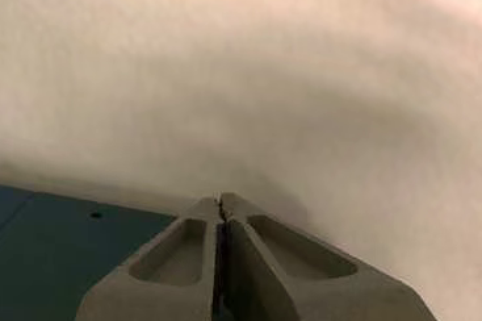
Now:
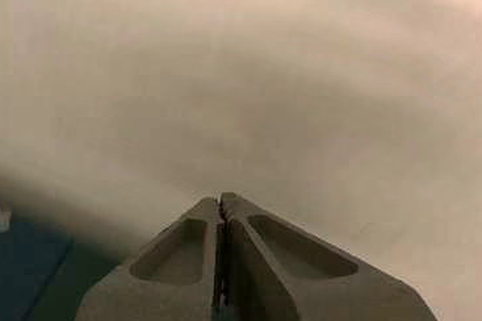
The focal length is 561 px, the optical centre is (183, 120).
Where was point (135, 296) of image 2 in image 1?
on the gripper
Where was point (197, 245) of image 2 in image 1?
on the gripper
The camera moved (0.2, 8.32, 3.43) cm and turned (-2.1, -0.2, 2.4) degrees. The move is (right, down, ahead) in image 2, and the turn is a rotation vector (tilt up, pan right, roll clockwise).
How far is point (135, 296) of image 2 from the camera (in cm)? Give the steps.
Match in image 1: it moves with the camera, so can't triangulate
Estimated depth ~ 8.1 cm
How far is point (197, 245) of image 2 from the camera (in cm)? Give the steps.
Match in image 1: it moves with the camera, so can't triangulate
Estimated depth ~ 10.4 cm
